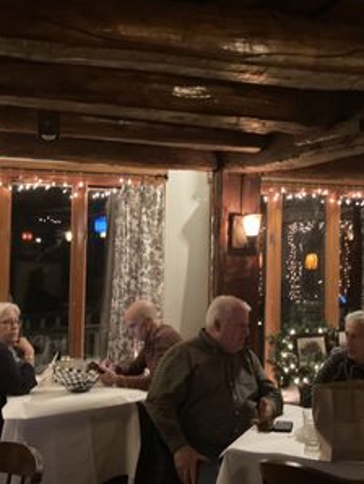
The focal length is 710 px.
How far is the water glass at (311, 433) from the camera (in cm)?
327.2
